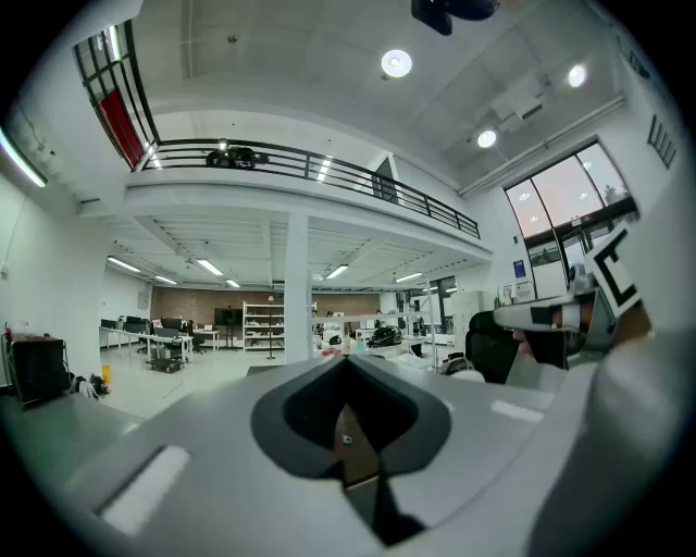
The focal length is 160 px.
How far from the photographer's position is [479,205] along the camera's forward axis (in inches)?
165.44

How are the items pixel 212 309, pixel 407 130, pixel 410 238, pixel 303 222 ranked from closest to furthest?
pixel 303 222 → pixel 410 238 → pixel 407 130 → pixel 212 309

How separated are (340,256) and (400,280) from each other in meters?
2.45

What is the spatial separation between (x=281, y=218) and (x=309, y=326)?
125.3cm

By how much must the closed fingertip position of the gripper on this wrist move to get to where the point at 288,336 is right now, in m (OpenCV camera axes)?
(-0.547, 0.494, 1.327)

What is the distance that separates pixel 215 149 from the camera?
157.1 cm

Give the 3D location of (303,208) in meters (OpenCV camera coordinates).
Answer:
(-0.484, -0.795, 1.752)

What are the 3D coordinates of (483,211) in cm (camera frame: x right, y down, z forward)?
(431.8, -210.6, 409.3)

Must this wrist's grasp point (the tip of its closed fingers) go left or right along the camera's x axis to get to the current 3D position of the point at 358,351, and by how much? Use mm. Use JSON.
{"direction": "right", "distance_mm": 130}

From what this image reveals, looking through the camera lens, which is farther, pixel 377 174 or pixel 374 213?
pixel 377 174

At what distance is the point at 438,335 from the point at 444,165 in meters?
5.78

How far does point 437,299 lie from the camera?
5.85m

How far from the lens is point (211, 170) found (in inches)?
50.71

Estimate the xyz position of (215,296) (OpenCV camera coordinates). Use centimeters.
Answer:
(-487.3, 68.4, 516.8)

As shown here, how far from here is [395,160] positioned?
11.020 feet

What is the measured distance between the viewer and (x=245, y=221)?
212.1 cm

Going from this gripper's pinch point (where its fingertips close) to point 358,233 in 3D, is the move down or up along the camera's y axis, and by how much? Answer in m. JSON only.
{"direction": "up", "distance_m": 0.681}

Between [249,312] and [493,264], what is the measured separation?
26.822ft

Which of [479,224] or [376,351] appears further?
[479,224]

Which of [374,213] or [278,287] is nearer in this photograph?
[374,213]

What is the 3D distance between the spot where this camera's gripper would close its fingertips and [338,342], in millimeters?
2643

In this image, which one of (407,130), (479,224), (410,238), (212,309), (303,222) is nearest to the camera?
(303,222)

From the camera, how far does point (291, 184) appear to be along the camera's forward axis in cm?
164.9

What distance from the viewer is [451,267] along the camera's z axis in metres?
4.99

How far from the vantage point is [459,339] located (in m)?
4.33

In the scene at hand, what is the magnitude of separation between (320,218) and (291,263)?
2.132 feet

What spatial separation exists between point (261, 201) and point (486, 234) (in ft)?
19.00
